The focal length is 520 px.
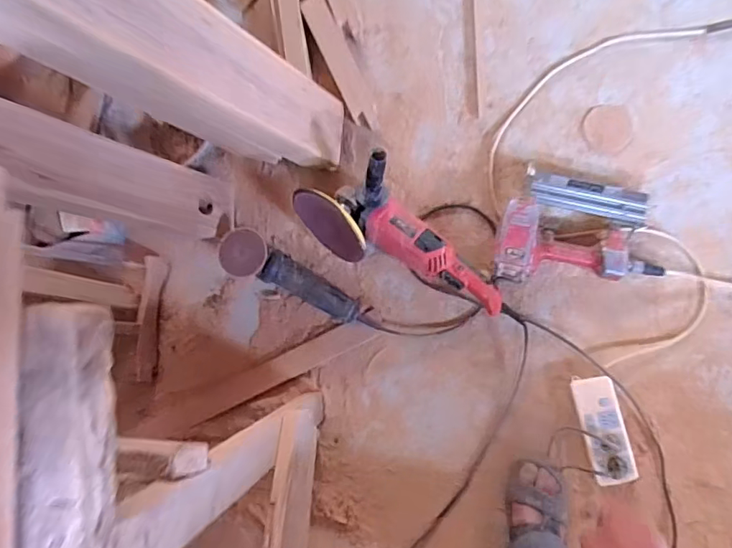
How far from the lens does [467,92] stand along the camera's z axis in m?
1.067

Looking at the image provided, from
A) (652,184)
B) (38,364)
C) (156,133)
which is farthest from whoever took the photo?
(156,133)

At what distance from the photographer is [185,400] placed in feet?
3.683

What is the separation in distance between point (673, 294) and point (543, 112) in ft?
1.462

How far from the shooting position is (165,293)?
3.872ft

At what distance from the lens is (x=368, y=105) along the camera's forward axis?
3.523 feet

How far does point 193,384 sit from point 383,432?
41.4 centimetres

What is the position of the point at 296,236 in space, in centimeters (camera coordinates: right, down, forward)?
(-14.7, -8.1, 112.9)

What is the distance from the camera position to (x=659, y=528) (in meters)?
0.888

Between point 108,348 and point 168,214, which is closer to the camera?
point 108,348

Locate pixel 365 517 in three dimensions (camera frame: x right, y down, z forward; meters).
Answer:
(0.001, 0.485, 1.031)

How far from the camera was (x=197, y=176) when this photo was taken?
106.2 cm

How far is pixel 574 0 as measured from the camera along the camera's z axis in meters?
1.033

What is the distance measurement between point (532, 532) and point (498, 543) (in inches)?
6.18

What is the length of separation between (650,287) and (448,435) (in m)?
0.491

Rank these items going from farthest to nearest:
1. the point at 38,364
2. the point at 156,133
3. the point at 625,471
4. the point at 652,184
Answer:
1. the point at 156,133
2. the point at 652,184
3. the point at 625,471
4. the point at 38,364

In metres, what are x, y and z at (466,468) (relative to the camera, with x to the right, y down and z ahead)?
(0.200, 0.383, 1.004)

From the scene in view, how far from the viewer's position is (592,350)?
954 mm

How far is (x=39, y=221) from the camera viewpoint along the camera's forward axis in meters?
1.119

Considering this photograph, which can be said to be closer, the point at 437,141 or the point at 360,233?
the point at 360,233

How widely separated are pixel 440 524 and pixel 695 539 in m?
0.466

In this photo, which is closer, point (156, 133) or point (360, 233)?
point (360, 233)

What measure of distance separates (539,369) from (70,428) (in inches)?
31.71
